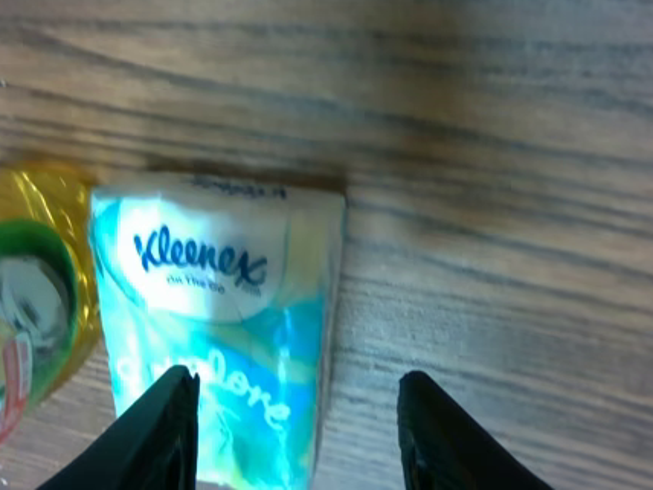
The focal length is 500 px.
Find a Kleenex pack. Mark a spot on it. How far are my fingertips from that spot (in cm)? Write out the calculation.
Where the fingertips would meet: at (310, 394), depth ≈ 9.5 cm
Kleenex pack: at (215, 248), depth ≈ 10.0 cm
Ahead = object depth − fingertip depth = 10.0 − 9.5 = 0.5 cm
Right of the fingertips ≈ -1.9 cm
Down from the fingertips ≈ -2.8 cm
Total distance = √(ahead² + right² + down²) = √(0.5² + (-1.9)² + (-2.8)²) = 3.4 cm
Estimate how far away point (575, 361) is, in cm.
12.2
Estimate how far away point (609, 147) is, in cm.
10.4
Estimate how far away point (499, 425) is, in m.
0.13
